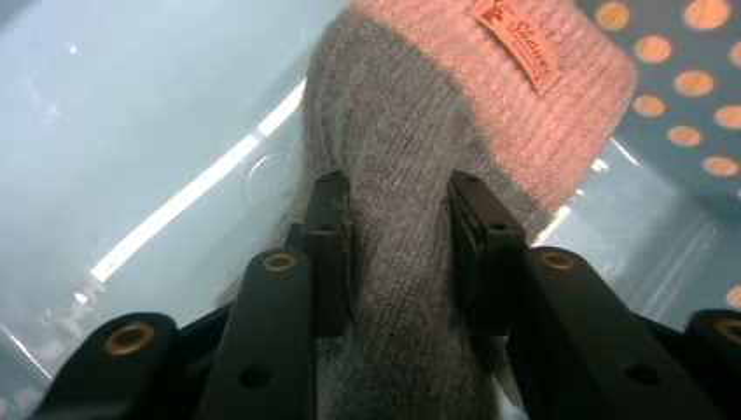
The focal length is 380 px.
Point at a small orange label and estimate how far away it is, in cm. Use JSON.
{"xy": [544, 62], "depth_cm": 11.9}
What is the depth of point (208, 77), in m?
0.140
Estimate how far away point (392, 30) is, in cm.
10.3
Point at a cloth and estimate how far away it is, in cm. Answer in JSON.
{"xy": [425, 107], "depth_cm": 9.7}
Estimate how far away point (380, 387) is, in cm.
8.5
